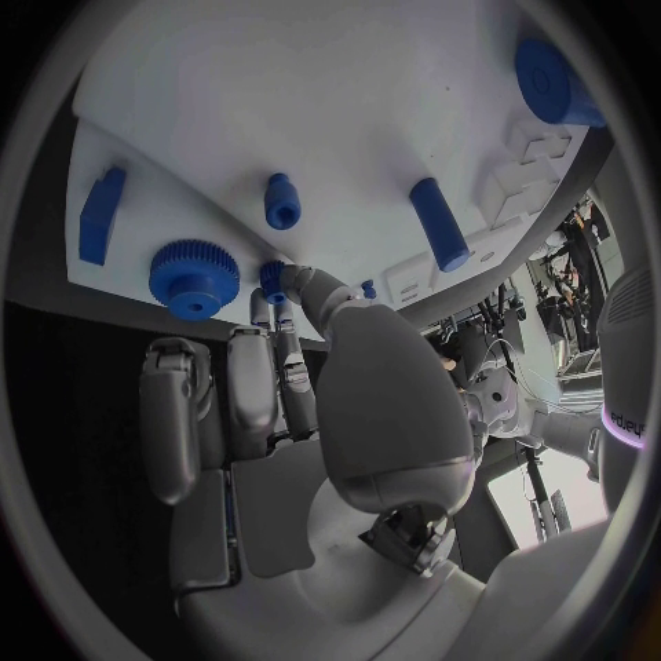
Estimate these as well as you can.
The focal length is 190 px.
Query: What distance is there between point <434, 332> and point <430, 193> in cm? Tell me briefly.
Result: Approximately 181.3 cm.
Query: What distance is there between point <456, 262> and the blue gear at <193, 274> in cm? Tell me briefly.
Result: Approximately 13.8 cm.
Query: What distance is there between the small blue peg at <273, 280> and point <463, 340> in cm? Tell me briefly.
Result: Approximately 166.4 cm.
